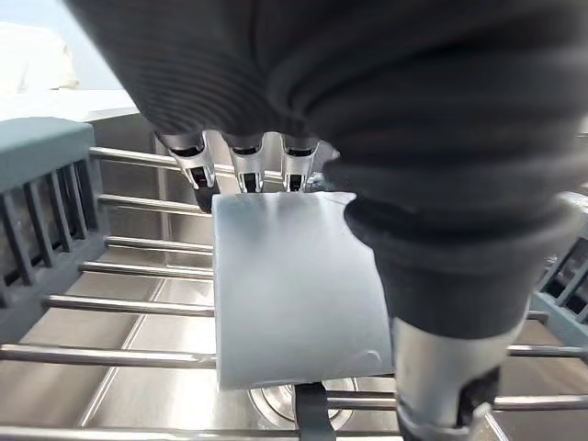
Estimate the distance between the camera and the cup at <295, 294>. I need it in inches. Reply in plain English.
About 4.4in.
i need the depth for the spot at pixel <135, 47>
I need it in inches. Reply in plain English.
About 2.4in.
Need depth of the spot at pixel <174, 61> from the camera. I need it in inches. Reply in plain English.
Looks like 2.5in.
